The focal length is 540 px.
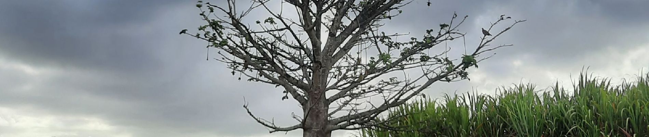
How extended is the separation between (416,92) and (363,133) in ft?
6.80

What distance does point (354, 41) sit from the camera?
20.3ft

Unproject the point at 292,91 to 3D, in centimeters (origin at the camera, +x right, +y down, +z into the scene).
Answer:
(-35, 26, 589)

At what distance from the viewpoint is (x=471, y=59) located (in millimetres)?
5449

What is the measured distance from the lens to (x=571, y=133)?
216 inches

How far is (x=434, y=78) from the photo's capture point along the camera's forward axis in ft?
19.6

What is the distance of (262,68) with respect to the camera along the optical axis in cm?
559

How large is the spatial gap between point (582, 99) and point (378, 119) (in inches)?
97.0

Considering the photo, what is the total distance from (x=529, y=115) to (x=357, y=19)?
212cm

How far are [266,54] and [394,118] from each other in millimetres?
1615

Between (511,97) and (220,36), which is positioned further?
(511,97)

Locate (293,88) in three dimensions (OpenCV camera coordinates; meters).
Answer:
(-0.35, 0.22, 5.92)

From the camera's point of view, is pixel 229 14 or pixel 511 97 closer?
pixel 229 14

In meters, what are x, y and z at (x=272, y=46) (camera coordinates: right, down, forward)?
(-0.54, -0.23, 5.56)

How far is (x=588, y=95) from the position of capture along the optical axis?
645 cm

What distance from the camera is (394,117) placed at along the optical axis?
615 cm

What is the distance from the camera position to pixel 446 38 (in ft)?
20.0

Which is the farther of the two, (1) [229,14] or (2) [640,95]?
(2) [640,95]

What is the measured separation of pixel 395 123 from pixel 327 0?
84.8 inches

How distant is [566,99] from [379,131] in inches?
84.4

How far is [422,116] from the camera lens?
687cm
